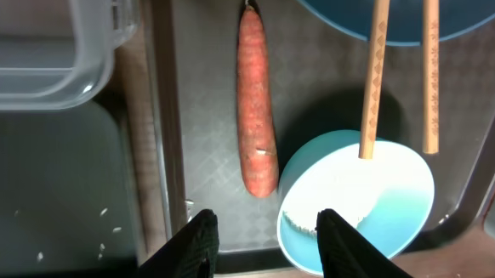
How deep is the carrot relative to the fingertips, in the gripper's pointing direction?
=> 9.4 cm
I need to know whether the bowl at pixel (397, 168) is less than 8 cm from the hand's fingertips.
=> no
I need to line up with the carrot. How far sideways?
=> left: 0.6 cm
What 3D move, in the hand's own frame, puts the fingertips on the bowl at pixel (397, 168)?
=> right: 10.5 cm / down: 5.3 cm / forward: 10.9 cm
